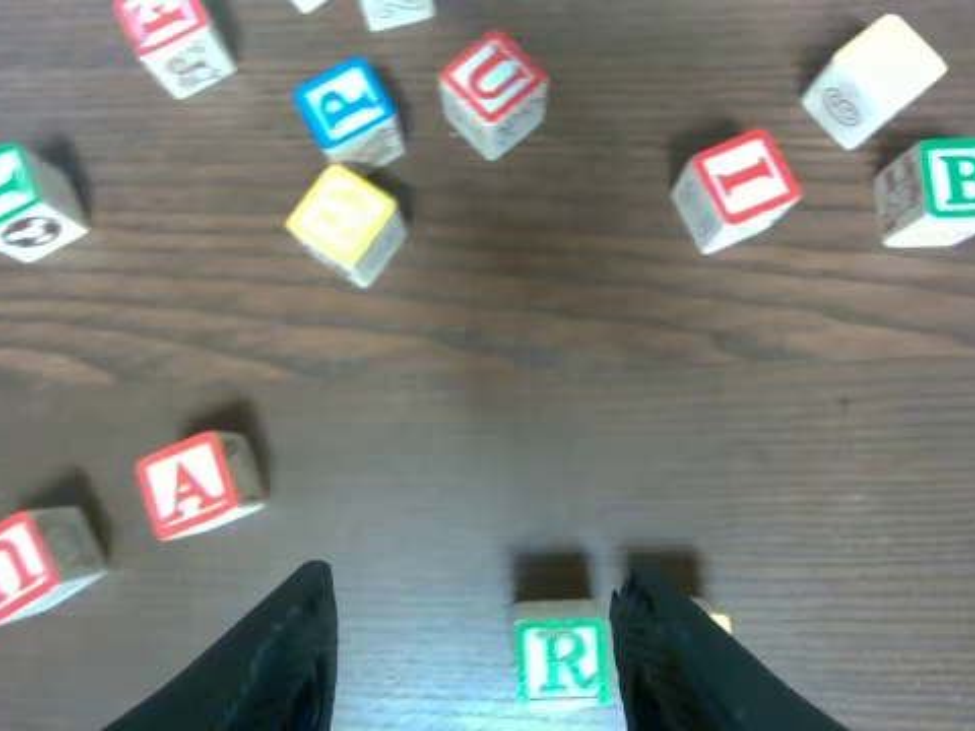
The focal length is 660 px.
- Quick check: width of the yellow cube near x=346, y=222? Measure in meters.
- About 0.039 meters.
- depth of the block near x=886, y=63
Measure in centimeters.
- About 23.6 centimeters.
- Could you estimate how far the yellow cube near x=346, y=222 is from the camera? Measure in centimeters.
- About 24.0 centimeters.
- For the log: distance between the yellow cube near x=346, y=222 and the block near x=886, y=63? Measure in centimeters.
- About 20.4 centimeters.
